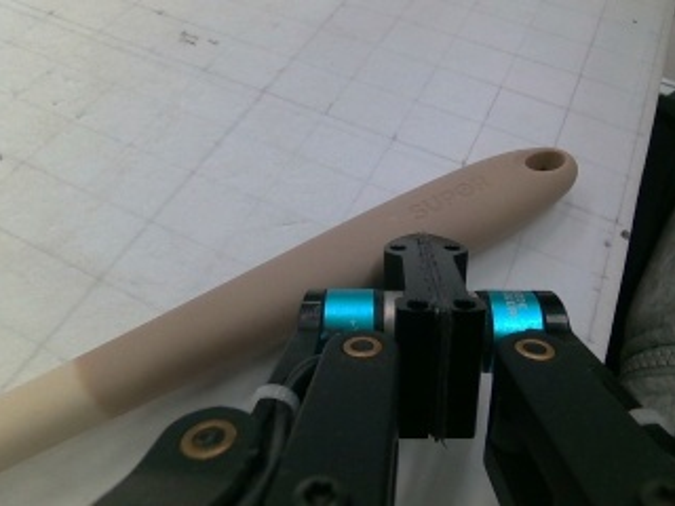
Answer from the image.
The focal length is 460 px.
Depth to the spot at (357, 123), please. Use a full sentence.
The camera is separated from the spot at (357, 123) by 14.6 cm.

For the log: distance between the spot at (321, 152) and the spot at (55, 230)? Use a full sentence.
The distance separating the spot at (321, 152) and the spot at (55, 230) is roughly 7.6 cm.

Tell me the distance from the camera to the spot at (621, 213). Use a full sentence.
From the lens, the spot at (621, 213) is about 12.6 cm away.

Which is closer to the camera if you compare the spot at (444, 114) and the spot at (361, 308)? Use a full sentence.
Of the two, the spot at (444, 114) and the spot at (361, 308), the one nearest the camera is the spot at (361, 308).

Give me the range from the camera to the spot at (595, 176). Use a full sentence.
The spot at (595, 176) has a depth from the camera of 13.3 cm.

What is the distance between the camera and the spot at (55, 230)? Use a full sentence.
The distance from the camera to the spot at (55, 230) is 12.9 cm.

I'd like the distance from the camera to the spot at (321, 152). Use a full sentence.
Relative to the camera, the spot at (321, 152) sits at a depth of 14.1 cm.

